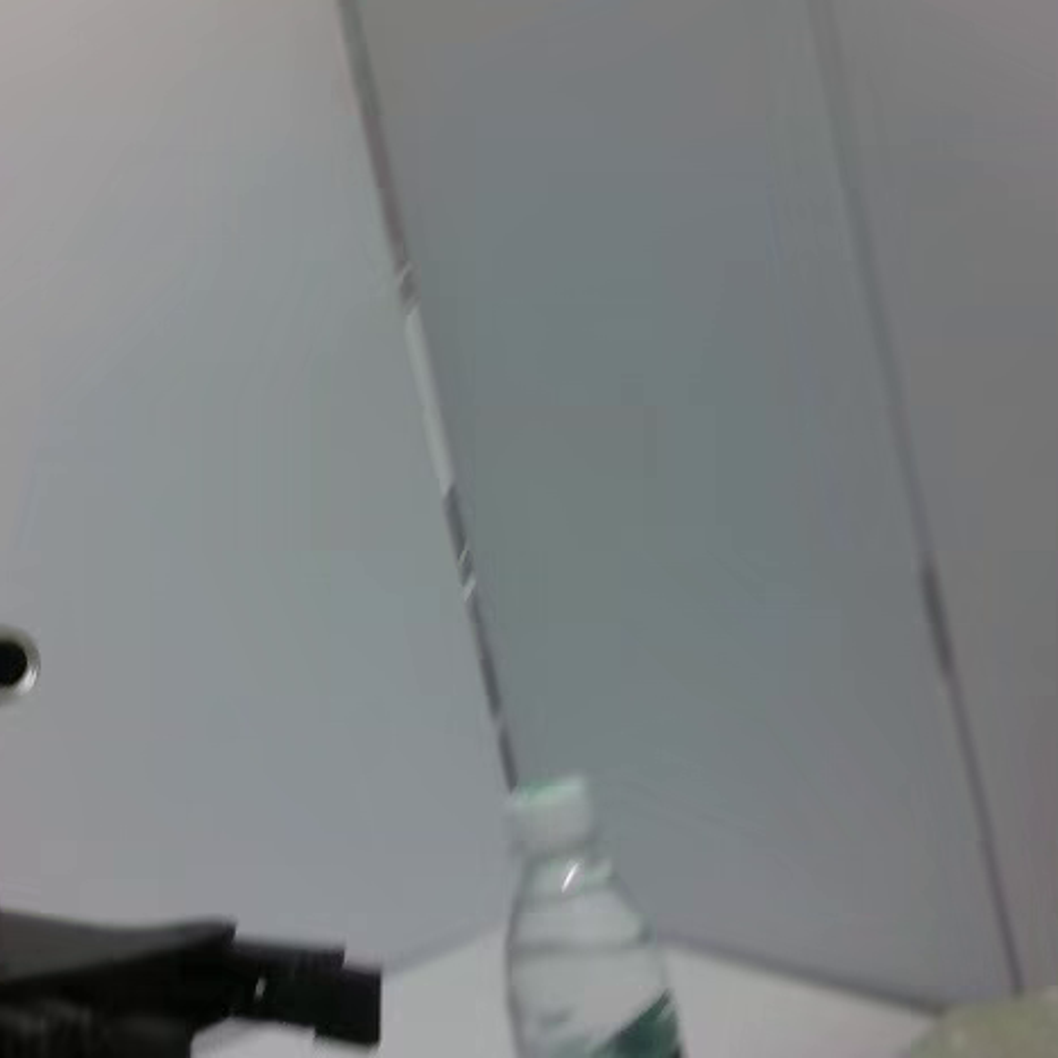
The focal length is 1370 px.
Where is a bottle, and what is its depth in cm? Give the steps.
Position in the image: (590, 995)
Edges: (507, 938), (637, 915)
Size in the image = √((637 - 507)² + (938 - 915)²) = 132 px
Physical size ≈ 4.8 cm
Depth = focal length × physical size / size in the image = 1370 × 4.8 / 132 = 49.8 cm
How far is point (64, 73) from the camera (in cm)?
85.7
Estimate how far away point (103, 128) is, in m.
0.866
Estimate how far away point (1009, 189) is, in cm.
53.8
